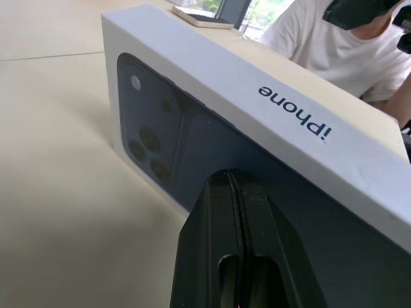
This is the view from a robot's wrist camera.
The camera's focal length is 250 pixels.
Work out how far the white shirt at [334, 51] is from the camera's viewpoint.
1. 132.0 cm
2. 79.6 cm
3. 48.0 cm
2
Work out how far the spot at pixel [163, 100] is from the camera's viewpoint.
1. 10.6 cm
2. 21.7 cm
1
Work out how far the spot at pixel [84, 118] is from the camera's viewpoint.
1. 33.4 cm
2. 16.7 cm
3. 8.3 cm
2
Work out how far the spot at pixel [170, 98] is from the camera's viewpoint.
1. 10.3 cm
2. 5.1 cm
1
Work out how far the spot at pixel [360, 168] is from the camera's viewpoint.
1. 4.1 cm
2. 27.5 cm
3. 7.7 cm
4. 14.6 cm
3
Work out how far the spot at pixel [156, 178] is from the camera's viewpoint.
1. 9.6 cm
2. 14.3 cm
2
